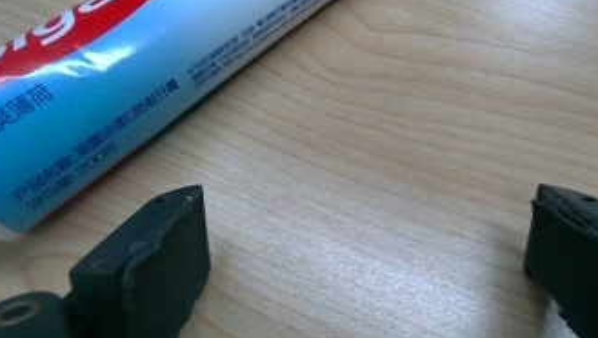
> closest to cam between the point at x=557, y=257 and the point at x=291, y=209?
the point at x=557, y=257
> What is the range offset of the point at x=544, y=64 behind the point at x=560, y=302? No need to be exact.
6 cm
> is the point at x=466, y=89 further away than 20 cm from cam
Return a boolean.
false
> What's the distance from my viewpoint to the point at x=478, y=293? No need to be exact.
10 cm
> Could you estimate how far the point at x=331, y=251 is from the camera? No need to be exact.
10 cm
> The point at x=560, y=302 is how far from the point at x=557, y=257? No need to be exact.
1 cm
